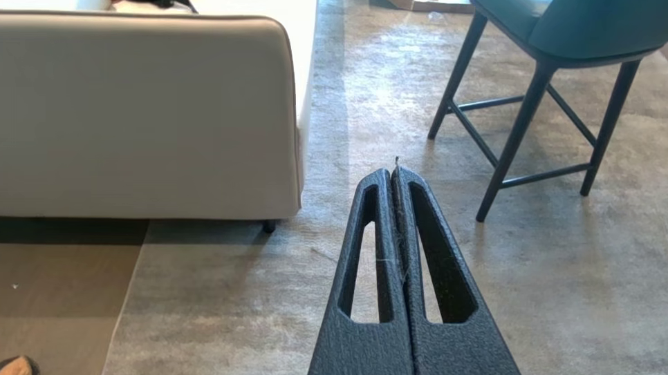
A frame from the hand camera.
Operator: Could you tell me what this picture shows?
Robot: A black two-fingered gripper points out over a mottled grey floor, with a beige sofa on the left and a dark teal stool-like chair on the right.
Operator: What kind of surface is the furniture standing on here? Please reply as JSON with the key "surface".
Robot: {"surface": "floor"}
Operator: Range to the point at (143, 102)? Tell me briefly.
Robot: About 84.6 cm from the camera.
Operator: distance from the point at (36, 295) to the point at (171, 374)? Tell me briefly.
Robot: That's roughly 43.0 cm.
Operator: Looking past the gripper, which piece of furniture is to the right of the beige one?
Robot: A dark teal chair with long legs is to the right of the beige sofa.
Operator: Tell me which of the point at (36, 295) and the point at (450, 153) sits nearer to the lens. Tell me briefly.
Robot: The nearer one is the point at (36, 295).
